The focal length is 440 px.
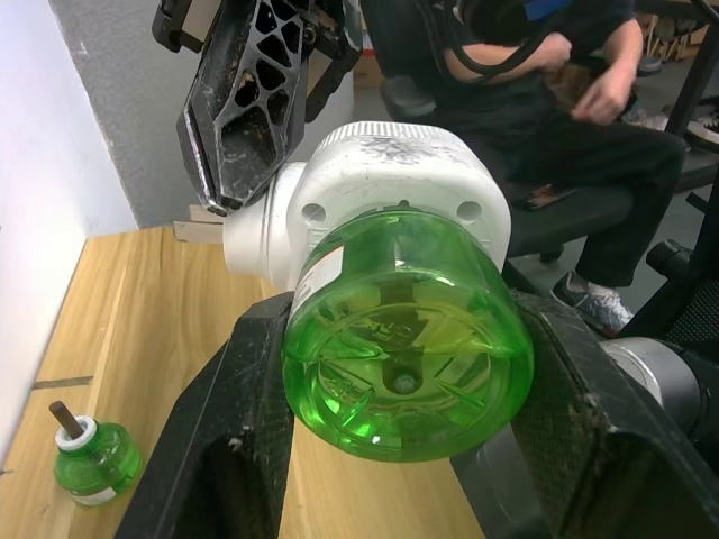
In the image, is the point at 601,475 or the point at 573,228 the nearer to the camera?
the point at 601,475

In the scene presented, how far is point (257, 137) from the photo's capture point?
111 millimetres

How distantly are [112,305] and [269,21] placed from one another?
0.39m

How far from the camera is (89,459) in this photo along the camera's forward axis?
264 millimetres

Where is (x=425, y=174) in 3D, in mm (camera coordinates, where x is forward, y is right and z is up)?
(89, 14, 18)

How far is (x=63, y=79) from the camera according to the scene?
55.5 cm

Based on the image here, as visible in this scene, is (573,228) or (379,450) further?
(573,228)

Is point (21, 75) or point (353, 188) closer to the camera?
point (353, 188)

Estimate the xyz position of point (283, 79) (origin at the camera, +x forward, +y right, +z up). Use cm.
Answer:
(12.1, -2.0, 5.0)

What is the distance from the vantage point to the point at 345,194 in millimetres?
92

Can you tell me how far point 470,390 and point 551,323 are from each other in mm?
17

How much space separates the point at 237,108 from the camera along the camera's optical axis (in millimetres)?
106

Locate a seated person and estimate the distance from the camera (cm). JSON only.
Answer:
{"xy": [539, 79], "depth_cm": 89.4}

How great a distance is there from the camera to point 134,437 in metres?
0.31

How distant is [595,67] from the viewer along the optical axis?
2.984 ft

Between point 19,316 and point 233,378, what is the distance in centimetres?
39.2

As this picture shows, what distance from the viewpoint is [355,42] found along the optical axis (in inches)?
5.72

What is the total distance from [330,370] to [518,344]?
1.19 inches
